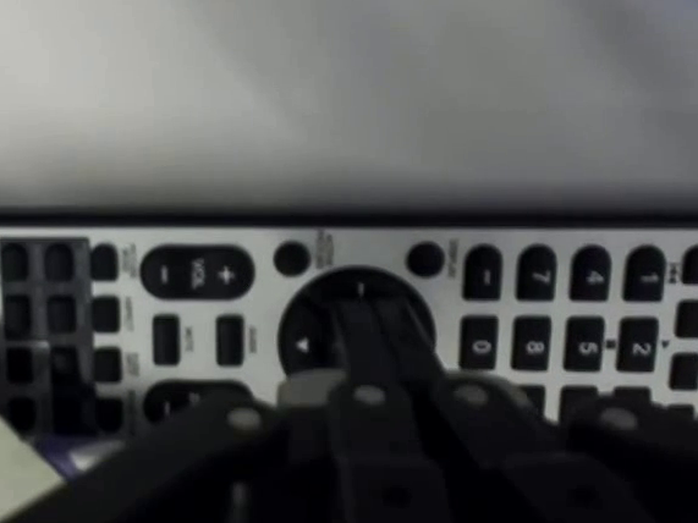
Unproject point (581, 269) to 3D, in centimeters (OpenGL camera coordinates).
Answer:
(4.3, -0.2, -18.0)

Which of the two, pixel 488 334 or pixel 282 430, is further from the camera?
pixel 488 334

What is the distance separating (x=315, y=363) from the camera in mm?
171

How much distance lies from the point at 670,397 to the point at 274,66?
0.327 feet

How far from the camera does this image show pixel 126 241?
16.0cm

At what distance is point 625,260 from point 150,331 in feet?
0.30

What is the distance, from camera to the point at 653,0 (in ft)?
0.60

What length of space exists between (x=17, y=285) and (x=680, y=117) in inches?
5.22

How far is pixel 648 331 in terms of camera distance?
0.601 ft

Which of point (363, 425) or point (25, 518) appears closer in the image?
point (25, 518)

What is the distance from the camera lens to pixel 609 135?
0.616ft

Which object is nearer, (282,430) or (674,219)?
(282,430)

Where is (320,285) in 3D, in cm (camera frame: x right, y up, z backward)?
(-0.6, -0.4, -16.9)

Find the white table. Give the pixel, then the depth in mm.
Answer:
(97,59), 169 mm

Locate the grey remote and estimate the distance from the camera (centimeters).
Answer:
[449, 302], 17.6 centimeters

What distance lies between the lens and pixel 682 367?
0.18 m

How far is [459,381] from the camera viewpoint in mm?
134

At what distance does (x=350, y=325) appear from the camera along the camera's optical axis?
15.5cm
